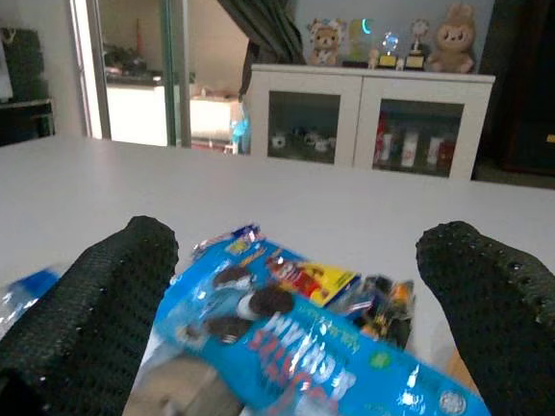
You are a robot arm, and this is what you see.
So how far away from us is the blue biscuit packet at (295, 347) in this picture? 20.6cm
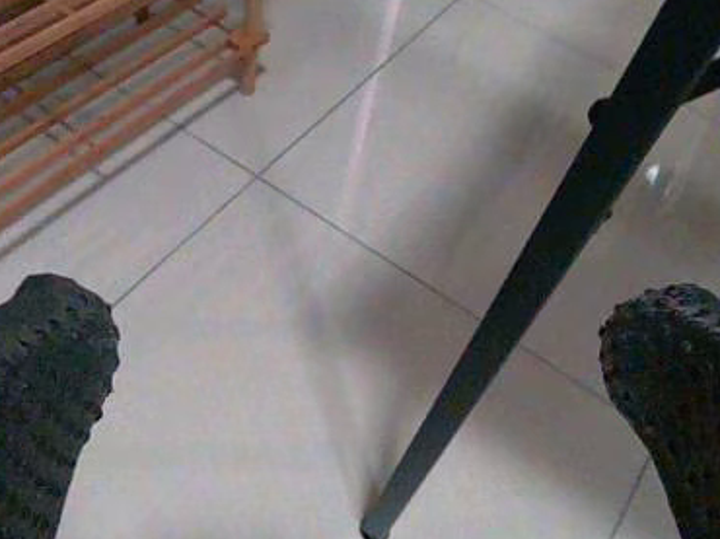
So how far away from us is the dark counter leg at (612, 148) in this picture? 33.1cm
